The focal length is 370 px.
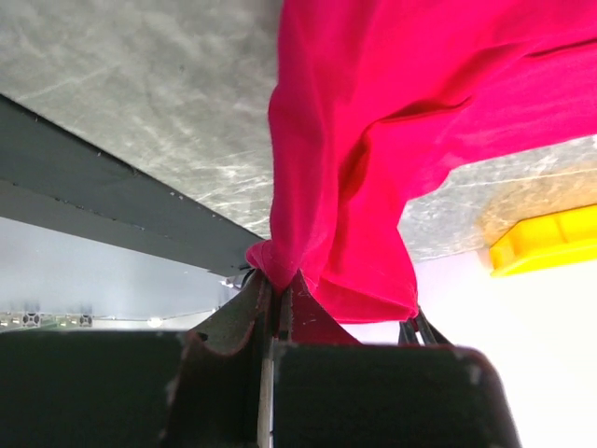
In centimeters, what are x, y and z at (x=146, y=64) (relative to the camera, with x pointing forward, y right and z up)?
(16.9, -7.0, 7.5)

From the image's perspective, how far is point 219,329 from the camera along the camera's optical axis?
0.264 ft

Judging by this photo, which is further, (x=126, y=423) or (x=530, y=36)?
(x=530, y=36)

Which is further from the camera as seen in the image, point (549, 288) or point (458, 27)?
point (549, 288)

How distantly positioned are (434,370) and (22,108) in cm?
22.6

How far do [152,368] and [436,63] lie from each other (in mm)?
198

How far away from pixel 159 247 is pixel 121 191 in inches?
5.61

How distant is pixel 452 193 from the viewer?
1.319 feet

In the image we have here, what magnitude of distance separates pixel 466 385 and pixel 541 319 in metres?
0.873

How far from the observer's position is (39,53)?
6.06 inches

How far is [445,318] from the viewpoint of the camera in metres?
0.789

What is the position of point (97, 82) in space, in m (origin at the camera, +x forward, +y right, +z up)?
(0.174, -0.096, 0.069)

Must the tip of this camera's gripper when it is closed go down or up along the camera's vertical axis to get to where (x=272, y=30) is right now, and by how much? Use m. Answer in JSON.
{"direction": "up", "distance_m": 0.105}

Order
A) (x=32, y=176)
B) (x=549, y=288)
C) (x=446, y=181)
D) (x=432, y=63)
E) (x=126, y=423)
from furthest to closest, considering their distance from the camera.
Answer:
(x=549, y=288)
(x=446, y=181)
(x=32, y=176)
(x=432, y=63)
(x=126, y=423)

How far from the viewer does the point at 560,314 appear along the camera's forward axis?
2.392 feet

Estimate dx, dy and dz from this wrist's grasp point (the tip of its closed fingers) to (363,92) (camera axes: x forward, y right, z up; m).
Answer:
(0.043, 0.041, 0.088)

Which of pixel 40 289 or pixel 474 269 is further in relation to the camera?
pixel 474 269

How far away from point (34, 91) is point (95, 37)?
0.049 meters

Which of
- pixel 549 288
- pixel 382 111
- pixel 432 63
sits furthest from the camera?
pixel 549 288

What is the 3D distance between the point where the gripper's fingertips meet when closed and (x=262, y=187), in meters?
0.172

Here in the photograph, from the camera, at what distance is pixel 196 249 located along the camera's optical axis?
440mm

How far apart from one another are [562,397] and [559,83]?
28.45 inches

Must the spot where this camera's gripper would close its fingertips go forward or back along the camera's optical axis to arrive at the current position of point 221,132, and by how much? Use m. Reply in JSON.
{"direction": "forward", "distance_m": 0.078}

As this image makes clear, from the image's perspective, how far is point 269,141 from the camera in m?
0.246

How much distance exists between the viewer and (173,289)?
647mm

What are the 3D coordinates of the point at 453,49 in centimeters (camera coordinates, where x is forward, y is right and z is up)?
(17.8, 7.7, 8.7)

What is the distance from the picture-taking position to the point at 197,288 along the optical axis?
0.670 metres
